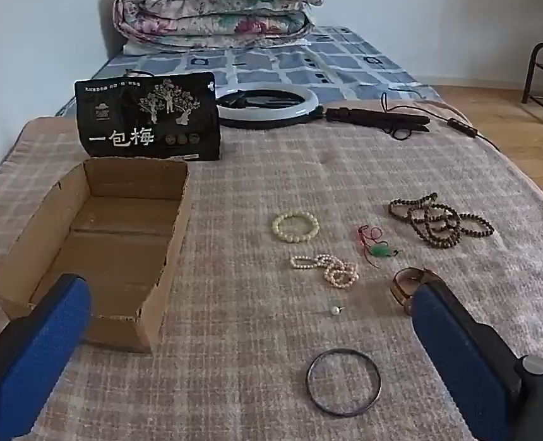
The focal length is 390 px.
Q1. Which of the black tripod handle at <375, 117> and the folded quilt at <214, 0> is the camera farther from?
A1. folded quilt

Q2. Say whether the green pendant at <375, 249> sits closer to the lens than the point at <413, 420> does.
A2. No

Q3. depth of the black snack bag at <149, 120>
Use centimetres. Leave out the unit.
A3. 58.8

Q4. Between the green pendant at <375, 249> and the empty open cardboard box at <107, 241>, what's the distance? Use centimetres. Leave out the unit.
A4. 33.2

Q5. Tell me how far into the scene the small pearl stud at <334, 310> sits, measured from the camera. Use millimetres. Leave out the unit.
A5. 390

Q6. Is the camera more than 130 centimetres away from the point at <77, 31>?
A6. No

